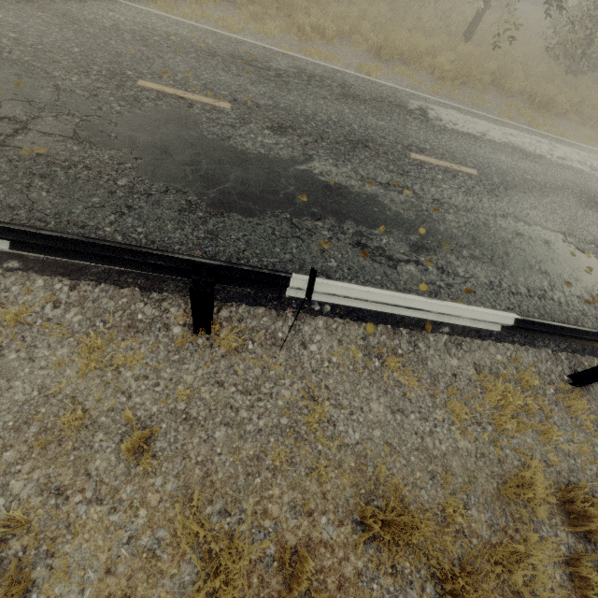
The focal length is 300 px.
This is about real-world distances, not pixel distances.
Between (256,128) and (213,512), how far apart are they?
5414 millimetres

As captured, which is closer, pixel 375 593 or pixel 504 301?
pixel 375 593

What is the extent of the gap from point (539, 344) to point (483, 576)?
9.99 feet

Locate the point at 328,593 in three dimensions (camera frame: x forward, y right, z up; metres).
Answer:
(2.38, 0.23, -2.35)

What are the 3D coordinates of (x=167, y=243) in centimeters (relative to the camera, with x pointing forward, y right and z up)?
(357, -157, 66)

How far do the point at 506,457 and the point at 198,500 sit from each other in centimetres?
329

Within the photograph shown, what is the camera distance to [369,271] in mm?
4113

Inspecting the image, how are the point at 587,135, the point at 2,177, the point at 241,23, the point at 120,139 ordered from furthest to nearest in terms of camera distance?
1. the point at 587,135
2. the point at 241,23
3. the point at 120,139
4. the point at 2,177

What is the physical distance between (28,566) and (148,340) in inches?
69.3

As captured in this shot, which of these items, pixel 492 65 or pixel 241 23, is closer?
pixel 241 23

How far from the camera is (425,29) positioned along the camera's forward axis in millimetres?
12414

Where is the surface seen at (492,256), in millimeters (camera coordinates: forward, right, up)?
(4918, 3189, 699)

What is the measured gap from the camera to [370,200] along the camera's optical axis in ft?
16.0

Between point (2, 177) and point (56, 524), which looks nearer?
point (56, 524)

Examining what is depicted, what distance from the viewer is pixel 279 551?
245 centimetres

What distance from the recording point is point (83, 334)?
2.97m

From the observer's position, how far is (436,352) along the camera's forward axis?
152 inches

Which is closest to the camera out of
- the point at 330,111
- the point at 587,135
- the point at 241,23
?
the point at 330,111

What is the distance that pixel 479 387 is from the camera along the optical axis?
12.4 ft

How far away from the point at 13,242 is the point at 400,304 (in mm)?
3602

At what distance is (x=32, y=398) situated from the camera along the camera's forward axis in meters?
2.59

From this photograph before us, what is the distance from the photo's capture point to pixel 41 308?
299cm

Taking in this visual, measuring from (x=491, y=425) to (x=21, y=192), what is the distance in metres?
6.08
